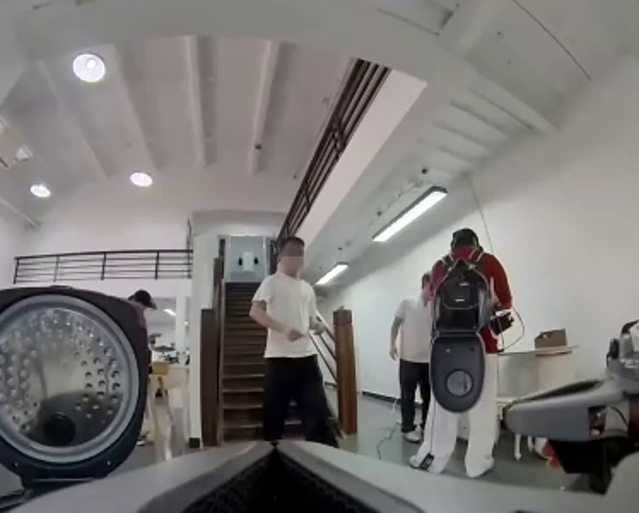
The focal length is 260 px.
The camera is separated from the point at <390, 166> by 89.2 inches.
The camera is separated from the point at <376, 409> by 123.5 inches.
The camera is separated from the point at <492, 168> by 94.7 inches.
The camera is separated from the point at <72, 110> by 135.1 inches.
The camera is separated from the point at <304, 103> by 207.8 inches.
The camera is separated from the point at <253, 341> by 143.7 inches.
